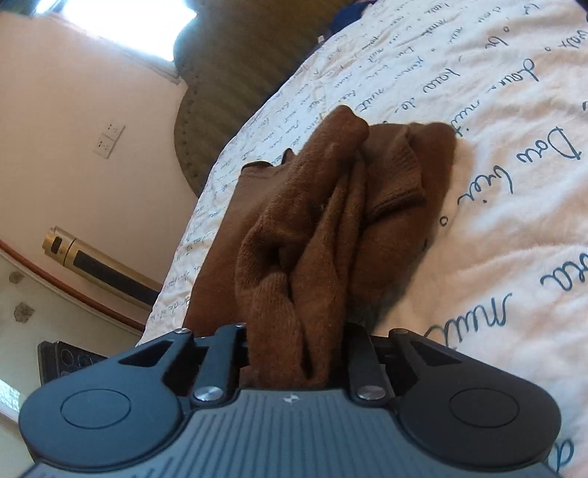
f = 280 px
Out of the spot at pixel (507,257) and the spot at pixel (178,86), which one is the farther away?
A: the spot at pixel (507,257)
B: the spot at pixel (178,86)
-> B
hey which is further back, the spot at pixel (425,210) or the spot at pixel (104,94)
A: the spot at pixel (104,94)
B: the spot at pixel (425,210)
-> A
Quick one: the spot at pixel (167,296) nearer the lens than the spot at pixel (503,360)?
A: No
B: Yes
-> A
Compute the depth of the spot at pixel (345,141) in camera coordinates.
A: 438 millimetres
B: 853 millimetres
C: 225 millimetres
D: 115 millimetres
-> D
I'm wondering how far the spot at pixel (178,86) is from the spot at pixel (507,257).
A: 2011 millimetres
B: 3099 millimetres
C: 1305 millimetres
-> C
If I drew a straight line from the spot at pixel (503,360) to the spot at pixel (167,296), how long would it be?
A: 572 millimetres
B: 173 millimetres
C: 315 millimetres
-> A
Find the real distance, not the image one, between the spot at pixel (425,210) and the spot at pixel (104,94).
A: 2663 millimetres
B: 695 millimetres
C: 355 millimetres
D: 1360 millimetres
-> D
